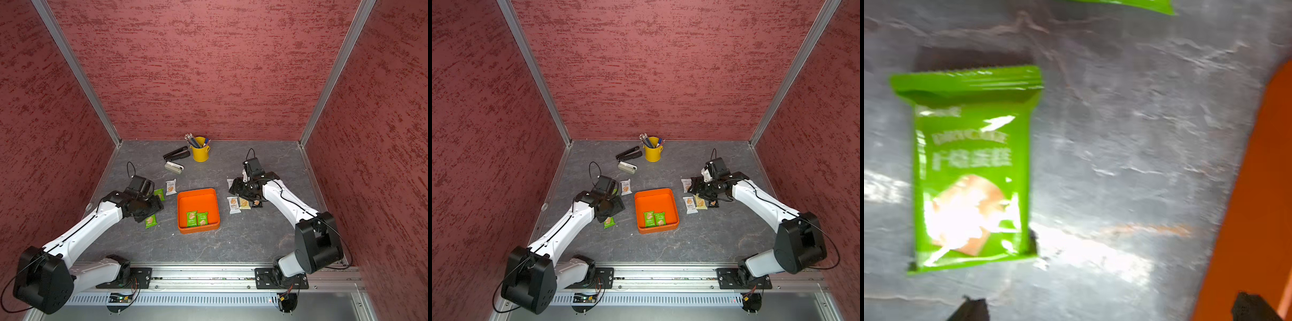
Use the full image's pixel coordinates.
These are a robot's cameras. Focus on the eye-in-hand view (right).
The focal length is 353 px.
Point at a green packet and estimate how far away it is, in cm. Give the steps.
Pixel: (970, 173)
Edge pixels: (965, 70), (986, 262)
Size in the image = √((986 − 965)² + (262 − 70)²) = 193 px
True size ≈ 7.8 cm
Depth = focal length × true size / size in the image = 353 × 7.8 / 193 = 14.3 cm
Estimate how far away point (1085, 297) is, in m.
0.185
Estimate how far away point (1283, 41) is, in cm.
18.8
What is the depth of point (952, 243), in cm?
14.7
